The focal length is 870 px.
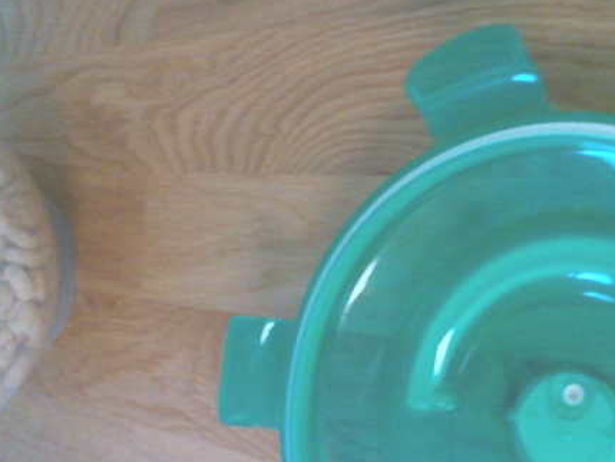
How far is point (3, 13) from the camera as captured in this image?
16.26 inches

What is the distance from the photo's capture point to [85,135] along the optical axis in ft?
1.213

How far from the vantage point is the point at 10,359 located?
1.084 feet

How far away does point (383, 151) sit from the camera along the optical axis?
0.887 feet

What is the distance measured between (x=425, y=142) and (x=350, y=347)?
0.066 m

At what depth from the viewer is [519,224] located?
0.746 ft

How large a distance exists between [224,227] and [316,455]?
100mm

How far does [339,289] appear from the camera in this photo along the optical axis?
0.804ft

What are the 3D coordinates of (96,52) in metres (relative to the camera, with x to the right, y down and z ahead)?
(-0.086, -0.073, 0.367)

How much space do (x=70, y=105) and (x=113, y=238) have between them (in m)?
0.064

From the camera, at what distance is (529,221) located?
0.226 metres

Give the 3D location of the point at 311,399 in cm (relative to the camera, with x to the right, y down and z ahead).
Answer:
(0.1, 4.9, 24.9)

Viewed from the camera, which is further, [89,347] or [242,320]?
[89,347]

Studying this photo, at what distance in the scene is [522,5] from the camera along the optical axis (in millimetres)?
242

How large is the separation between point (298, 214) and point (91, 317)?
0.120 metres

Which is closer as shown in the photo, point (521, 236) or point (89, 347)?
point (521, 236)

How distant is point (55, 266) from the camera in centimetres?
34.7

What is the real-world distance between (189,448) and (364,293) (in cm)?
11.2

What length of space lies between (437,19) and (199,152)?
10.7cm

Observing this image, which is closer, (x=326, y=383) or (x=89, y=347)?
(x=326, y=383)

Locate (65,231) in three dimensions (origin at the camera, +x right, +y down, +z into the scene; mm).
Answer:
(-101, 0, 371)
